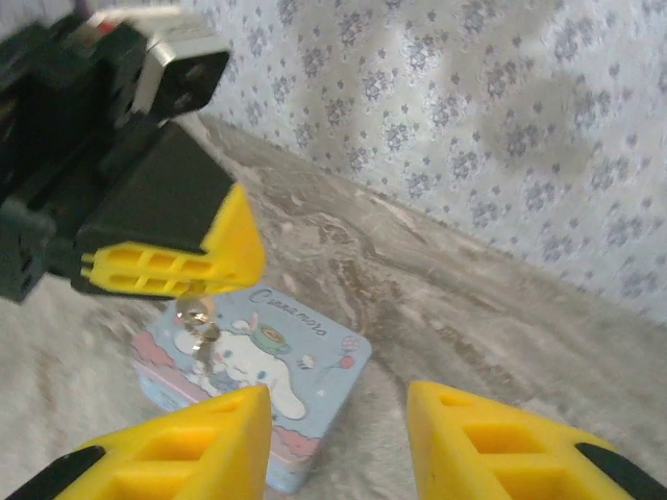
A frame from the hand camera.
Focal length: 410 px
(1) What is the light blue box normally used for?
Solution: It is normally used for storing small items.
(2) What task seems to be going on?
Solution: Handling a small shiny item over a tin
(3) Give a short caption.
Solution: Yellow-tipped robot grippers work around a pastel Cinnamoroll box on a marbled surface.
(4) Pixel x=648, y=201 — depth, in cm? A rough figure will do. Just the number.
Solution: 47
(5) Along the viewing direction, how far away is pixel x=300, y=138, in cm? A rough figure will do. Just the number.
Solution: 69
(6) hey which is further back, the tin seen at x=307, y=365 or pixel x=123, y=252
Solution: tin seen at x=307, y=365
